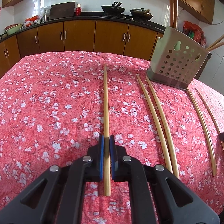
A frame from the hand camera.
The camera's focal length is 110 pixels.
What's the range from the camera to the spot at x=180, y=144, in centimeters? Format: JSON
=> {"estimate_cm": 13.8}
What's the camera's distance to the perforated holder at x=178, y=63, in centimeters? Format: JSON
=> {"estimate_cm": 18.9}
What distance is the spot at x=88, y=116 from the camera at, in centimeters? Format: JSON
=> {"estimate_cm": 14.3}
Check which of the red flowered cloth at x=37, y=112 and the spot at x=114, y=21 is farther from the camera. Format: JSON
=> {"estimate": "spot at x=114, y=21"}
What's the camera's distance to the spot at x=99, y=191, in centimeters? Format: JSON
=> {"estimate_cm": 8.6}
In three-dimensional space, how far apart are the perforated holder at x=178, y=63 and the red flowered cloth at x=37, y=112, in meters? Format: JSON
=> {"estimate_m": 0.292}
